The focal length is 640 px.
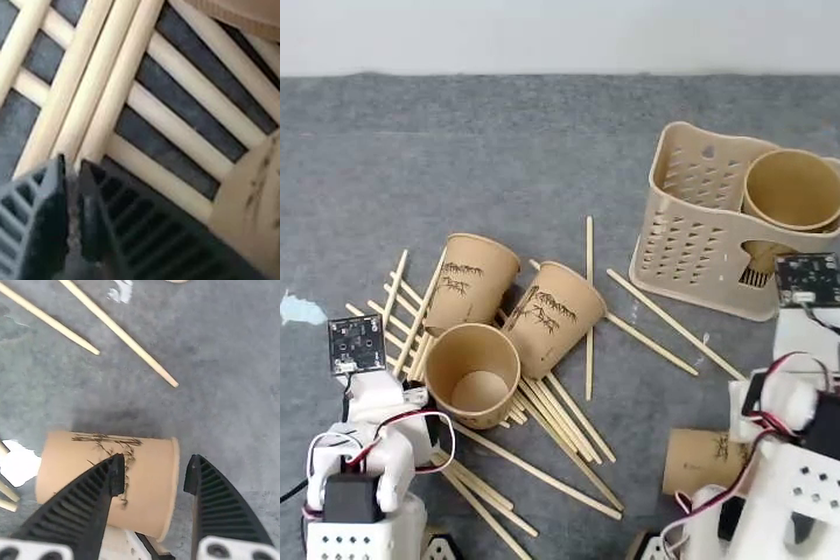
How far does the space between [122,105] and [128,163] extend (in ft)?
0.047

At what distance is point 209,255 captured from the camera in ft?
0.313

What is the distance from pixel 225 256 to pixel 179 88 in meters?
0.071

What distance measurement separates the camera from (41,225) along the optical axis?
0.348ft

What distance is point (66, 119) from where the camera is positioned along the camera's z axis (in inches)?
5.91

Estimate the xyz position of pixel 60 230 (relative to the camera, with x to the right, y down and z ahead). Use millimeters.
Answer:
(-15, 17, 120)

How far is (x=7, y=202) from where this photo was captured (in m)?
0.113

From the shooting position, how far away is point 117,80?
5.95 inches

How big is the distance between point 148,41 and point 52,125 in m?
0.031

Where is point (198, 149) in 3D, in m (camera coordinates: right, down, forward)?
(0.014, 0.002, 0.154)

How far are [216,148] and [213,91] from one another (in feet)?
0.045

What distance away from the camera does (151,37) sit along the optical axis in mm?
156

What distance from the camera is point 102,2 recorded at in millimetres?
154

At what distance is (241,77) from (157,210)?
0.061 m

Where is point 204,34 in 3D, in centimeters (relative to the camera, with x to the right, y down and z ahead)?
(1.6, -2.6, 15.8)

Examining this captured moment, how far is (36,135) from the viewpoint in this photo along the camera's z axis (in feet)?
0.491

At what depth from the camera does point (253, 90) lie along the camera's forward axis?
157 millimetres
